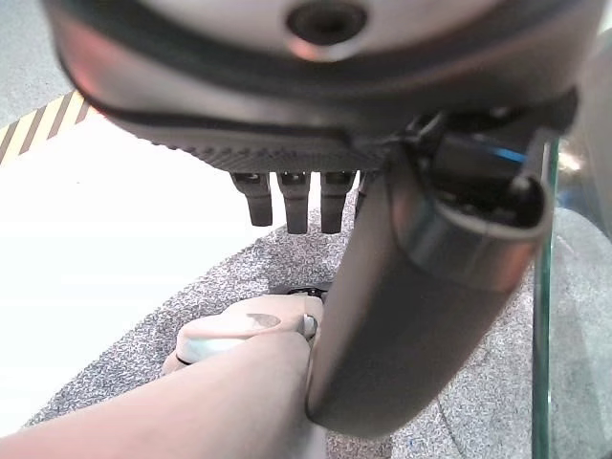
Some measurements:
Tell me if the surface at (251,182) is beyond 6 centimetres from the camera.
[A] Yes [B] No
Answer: A
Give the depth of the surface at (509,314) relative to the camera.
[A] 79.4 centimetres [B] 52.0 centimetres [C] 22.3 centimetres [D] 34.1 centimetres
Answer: B
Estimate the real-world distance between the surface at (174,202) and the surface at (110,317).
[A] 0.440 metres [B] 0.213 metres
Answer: B
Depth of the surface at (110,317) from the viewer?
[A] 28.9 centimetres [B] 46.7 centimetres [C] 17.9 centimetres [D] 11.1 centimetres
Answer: B
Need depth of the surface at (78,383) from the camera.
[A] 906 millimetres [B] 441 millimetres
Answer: B
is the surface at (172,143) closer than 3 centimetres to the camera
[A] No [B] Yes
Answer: A
